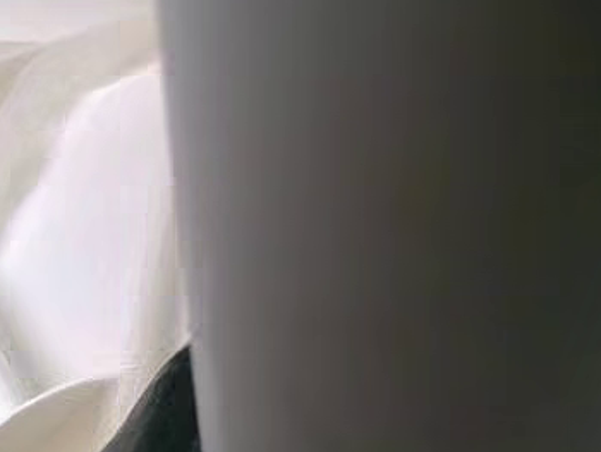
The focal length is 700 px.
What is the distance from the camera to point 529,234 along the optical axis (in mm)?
49

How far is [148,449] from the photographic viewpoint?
0.211 feet

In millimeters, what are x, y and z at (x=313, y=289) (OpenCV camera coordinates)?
(1, 5, 55)

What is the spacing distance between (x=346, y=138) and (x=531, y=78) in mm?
13

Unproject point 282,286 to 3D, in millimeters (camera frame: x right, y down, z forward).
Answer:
(-1, 5, 57)

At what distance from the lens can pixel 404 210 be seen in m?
0.051

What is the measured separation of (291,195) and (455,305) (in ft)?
0.050

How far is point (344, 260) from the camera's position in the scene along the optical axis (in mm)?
53

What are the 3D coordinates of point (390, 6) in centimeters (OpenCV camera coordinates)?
(0.6, -1.5, 4.7)

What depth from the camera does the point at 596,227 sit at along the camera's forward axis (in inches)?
1.87

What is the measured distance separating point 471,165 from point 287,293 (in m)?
0.018

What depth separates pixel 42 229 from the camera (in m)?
0.237

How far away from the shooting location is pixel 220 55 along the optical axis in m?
0.056

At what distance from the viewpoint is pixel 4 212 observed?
0.245 m

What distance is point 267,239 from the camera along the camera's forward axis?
57mm
